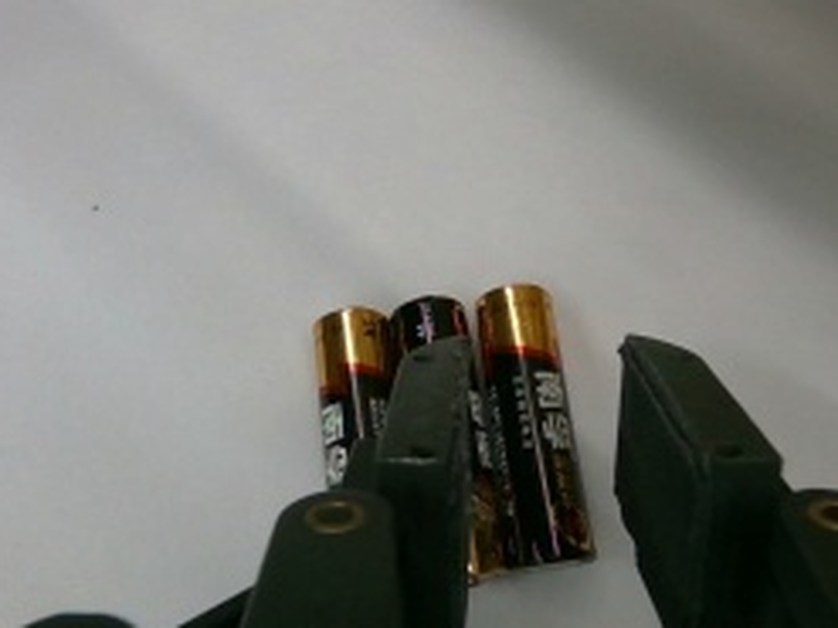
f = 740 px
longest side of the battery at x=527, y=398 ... 0.048 m
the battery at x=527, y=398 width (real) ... 0.012 m
